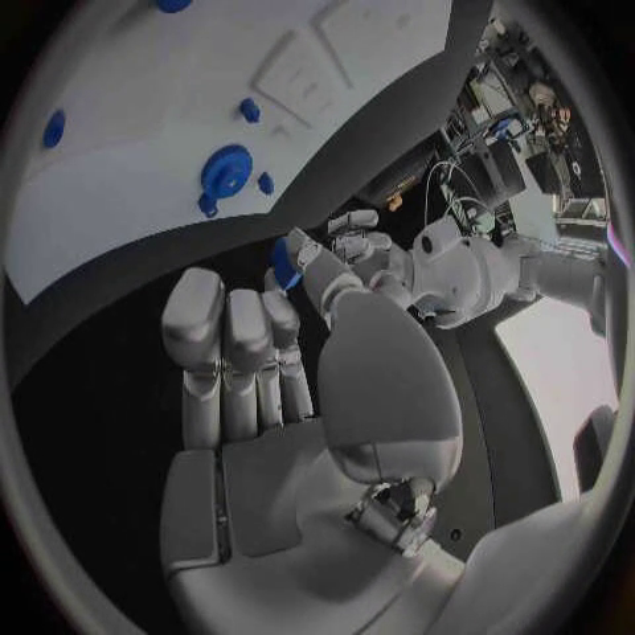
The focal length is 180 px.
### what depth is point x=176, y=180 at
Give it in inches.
4.9 inches, roughly.

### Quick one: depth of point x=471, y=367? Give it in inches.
It's roughly 55.3 inches from the lens.

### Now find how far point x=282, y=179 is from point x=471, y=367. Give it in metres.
The distance is about 2.145 metres.

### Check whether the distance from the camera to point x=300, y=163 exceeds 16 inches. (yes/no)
No.

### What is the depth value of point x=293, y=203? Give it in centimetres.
That's 38.0 centimetres.

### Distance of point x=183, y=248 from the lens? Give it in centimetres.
About 23.2 centimetres.

